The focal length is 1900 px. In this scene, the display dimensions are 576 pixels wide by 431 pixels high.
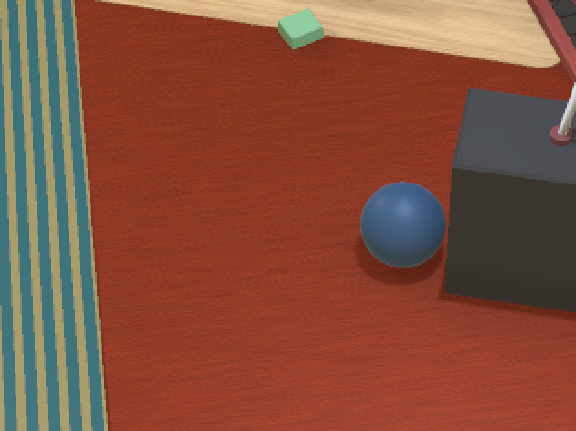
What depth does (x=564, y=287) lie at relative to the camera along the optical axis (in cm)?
122.5

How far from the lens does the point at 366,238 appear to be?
1249 mm

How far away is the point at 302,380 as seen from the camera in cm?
121.5

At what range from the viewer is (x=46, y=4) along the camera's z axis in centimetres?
236.4

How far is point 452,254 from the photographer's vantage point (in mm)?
1224

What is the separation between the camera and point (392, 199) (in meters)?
1.238
